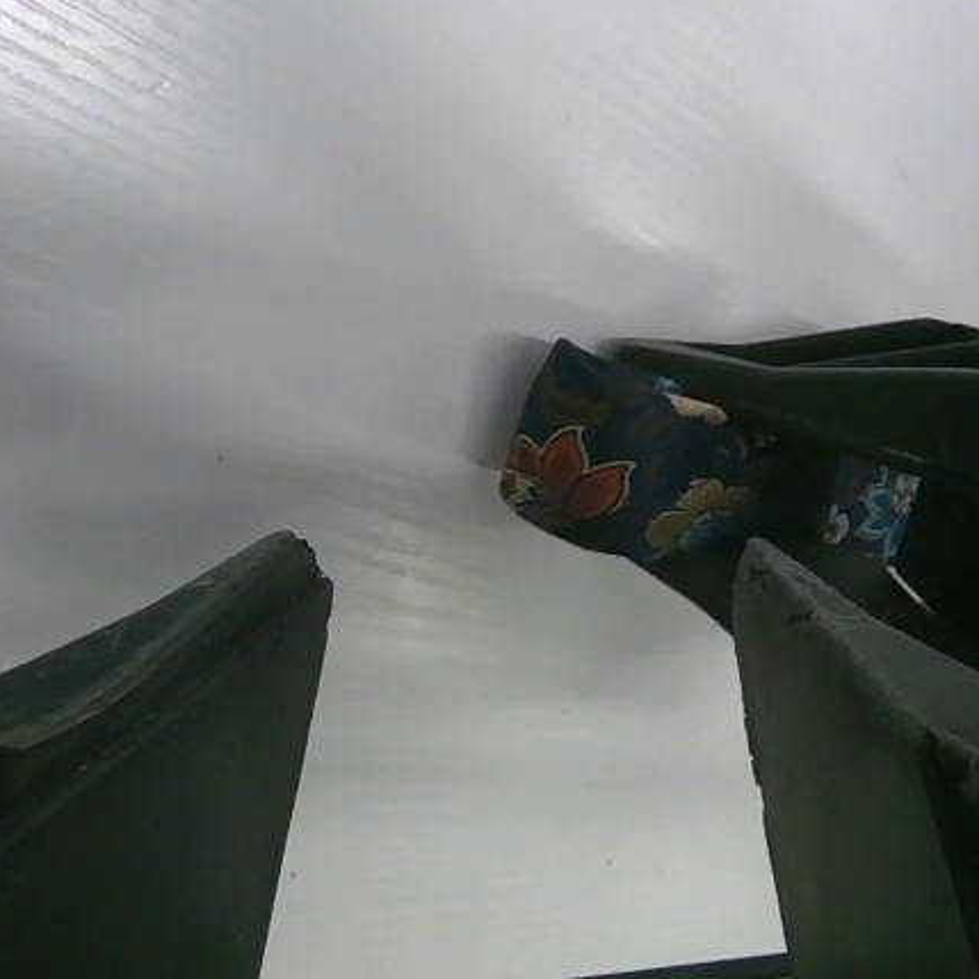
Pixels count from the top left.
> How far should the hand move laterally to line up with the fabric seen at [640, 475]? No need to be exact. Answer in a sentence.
That's 20 mm to the right.
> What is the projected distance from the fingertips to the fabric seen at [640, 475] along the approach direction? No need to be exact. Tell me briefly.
About 33 mm, forward only.
